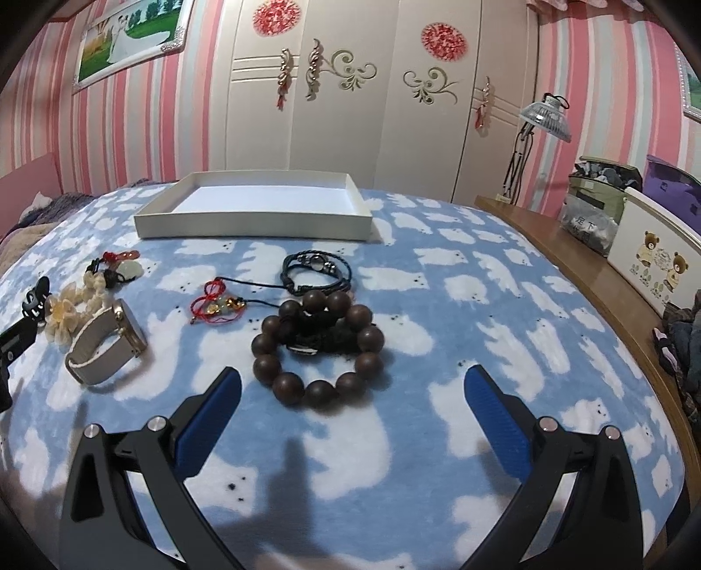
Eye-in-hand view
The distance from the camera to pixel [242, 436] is 128 millimetres.
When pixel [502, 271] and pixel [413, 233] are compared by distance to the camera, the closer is pixel [502, 271].
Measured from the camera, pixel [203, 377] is 154 millimetres away.
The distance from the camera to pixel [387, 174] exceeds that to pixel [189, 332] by 1002 millimetres.
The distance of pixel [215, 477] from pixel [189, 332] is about 117 millimetres.
